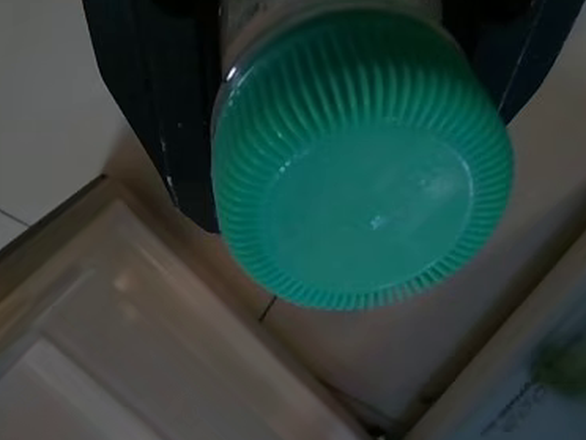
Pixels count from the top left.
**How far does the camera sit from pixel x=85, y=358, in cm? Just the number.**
54.1

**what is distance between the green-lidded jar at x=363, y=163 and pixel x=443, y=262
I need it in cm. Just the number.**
1.8

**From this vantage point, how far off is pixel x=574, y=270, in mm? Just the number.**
724

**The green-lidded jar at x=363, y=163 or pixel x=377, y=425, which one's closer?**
green-lidded jar at x=363, y=163

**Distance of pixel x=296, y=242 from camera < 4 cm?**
no

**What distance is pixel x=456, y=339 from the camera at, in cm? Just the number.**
85.3

